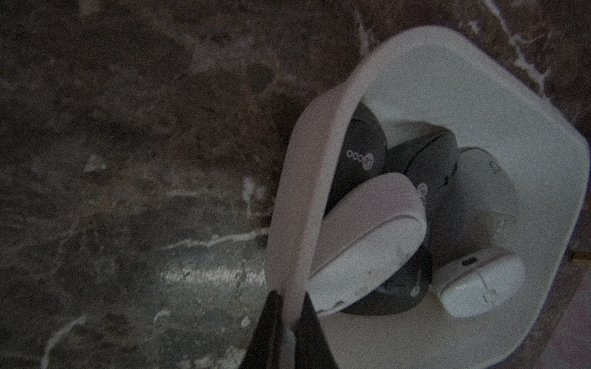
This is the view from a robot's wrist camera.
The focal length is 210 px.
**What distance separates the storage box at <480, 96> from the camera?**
0.117 m

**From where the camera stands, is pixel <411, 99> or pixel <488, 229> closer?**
pixel <411, 99>

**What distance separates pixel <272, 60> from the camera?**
0.125 m

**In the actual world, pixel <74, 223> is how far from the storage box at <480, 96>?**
0.233 m

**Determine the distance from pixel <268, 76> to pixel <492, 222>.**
0.189 m

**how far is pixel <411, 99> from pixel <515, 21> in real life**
0.158 m

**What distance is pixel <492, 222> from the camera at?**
0.160 m

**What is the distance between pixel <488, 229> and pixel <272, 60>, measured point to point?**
0.192 m

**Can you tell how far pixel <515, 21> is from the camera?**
0.186 m

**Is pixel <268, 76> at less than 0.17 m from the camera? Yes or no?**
yes

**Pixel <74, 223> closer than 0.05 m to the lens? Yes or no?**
no

